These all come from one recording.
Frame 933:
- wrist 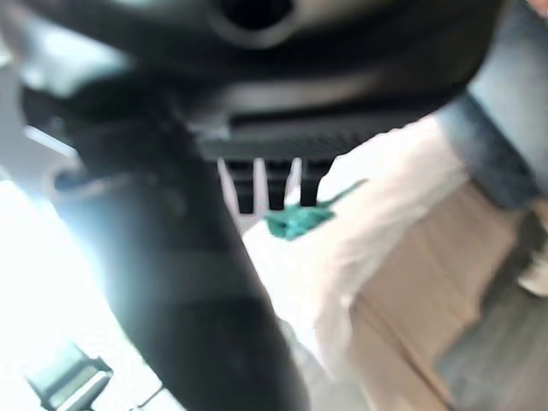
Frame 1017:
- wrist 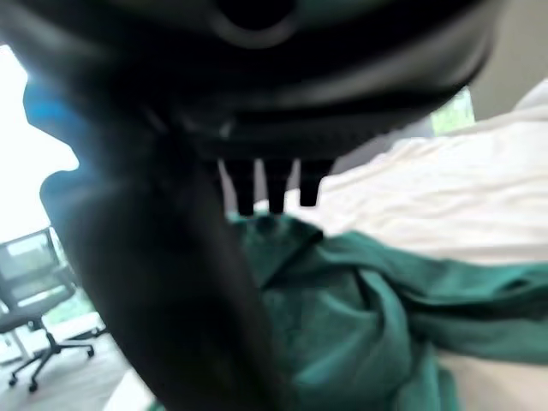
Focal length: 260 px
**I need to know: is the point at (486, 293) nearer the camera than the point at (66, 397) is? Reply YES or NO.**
YES

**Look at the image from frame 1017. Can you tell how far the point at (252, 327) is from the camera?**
approx. 6.9 centimetres

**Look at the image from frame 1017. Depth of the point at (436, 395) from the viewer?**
approx. 9.6 centimetres

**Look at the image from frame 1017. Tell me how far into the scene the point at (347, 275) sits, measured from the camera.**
approx. 13.8 centimetres

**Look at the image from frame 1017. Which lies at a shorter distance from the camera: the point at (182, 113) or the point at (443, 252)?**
the point at (182, 113)

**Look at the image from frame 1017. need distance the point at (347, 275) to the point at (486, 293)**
approx. 6.9 centimetres

